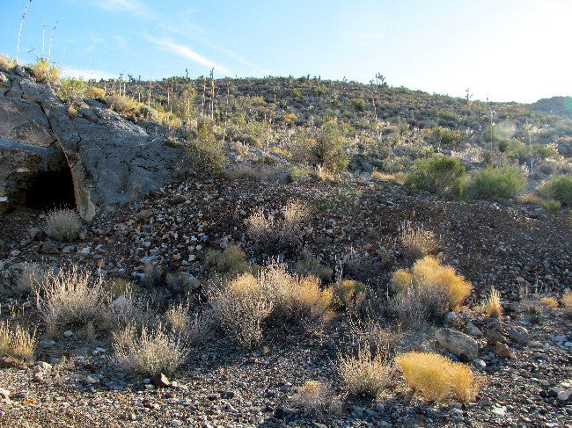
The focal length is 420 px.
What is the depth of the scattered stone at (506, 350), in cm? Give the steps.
Edge pixels: (495, 353), (514, 353)
Actual size ≈ 22.8 cm
Apparent size = 514 - 495 = 19 px
Distance = focal length · actual size / apparent size = 420 · 22.8 / 19 = 504.0 cm
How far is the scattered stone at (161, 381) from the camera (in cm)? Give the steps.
Edge pixels: (151, 382), (171, 382)
Actual size ≈ 20.3 cm
Apparent size = 171 - 151 = 20 px
Distance = focal length · actual size / apparent size = 420 · 20.3 / 20 = 426.3 cm
